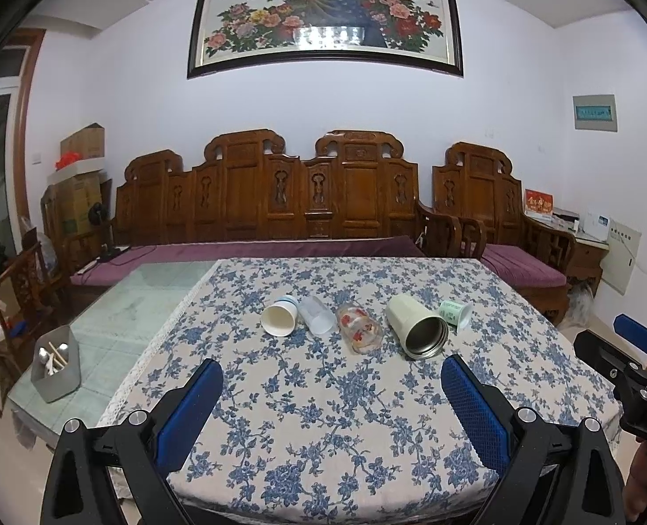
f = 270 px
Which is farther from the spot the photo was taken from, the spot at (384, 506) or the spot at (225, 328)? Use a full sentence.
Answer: Comparing how far the spot at (384, 506) and the spot at (225, 328) are from the camera, the farther is the spot at (225, 328).
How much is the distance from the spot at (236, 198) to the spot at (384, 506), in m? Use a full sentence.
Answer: Measured in 3D, the distance from the spot at (236, 198) to the spot at (384, 506) is 1.62m.
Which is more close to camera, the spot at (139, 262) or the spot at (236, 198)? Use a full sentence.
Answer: In the comparison between the spot at (139, 262) and the spot at (236, 198), the closer to the camera is the spot at (139, 262).
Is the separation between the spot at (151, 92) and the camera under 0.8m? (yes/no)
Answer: no
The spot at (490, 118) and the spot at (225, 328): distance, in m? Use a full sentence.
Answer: The direct distance between the spot at (490, 118) and the spot at (225, 328) works out to 1.95m.
